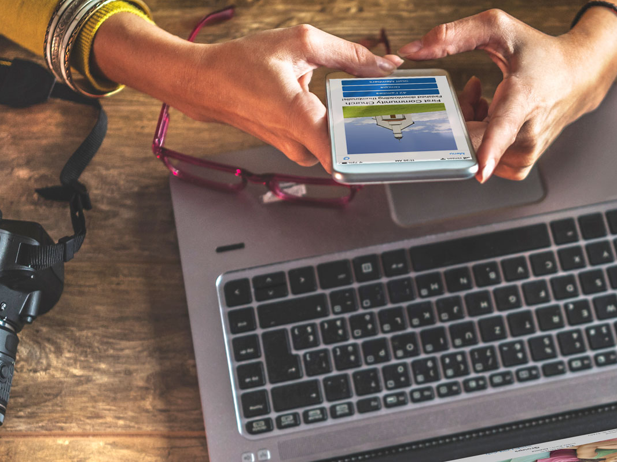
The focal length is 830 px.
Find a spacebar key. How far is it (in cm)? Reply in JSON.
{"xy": [480, 247], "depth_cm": 52.4}
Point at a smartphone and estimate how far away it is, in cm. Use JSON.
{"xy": [398, 129], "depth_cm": 43.7}
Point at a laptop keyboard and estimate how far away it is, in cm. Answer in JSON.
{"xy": [454, 318], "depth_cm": 51.1}
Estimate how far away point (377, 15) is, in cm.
58.9
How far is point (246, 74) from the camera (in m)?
0.481
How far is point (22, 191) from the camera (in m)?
0.554
